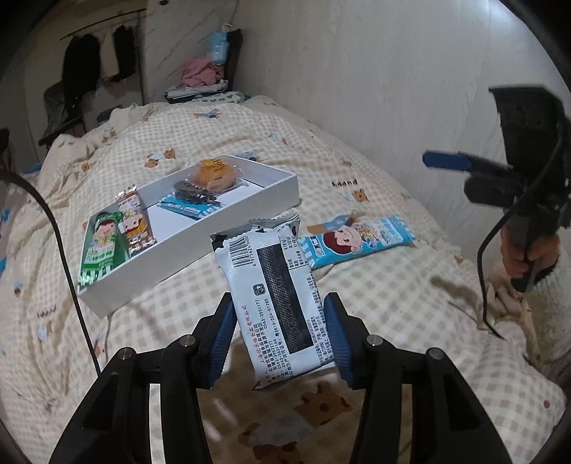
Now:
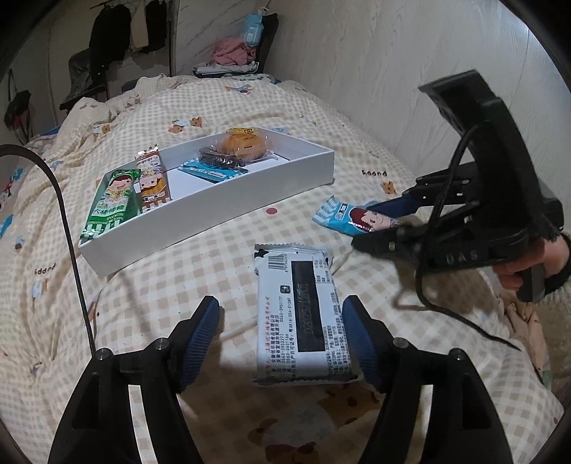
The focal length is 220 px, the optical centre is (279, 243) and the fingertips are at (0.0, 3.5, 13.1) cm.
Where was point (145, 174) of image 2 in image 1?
[126, 215]
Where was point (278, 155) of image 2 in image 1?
[248, 181]
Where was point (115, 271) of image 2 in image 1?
[112, 312]
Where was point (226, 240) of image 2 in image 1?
[203, 274]
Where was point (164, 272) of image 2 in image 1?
[154, 309]
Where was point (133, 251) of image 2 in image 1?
[126, 293]
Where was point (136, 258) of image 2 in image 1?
[129, 298]
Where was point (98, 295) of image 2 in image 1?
[100, 334]
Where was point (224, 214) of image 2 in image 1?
[201, 250]
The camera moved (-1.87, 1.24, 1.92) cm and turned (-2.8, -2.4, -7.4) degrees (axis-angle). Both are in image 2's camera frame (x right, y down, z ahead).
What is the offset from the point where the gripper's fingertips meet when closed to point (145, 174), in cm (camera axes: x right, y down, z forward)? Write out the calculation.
Match in image 1: (126, 215)
Lens distortion: too large to triangulate
Estimated depth ~ 23.7 cm
Right of the camera ~ -17.5 cm
Down from the camera ~ -9.1 cm
From the fingertips = (right, down, depth) - fingertips = (-17.5, -9.1, 23.7) - (0.0, 3.5, 13.1) = (-17.5, -12.6, 10.6) cm
Would the fingertips close on that exact spot? no
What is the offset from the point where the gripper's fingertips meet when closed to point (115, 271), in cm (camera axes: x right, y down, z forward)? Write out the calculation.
Match in image 1: (112, 312)
Lens distortion: too large to triangulate
Estimated depth ~ 15.1 cm
Right of the camera ~ -14.2 cm
Down from the camera ~ 2.4 cm
From the fingertips = (right, down, depth) - fingertips = (-14.2, 2.4, 15.1) - (0.0, 3.5, 13.1) = (-14.2, -1.1, 2.0) cm
Would the fingertips close on that exact spot? no
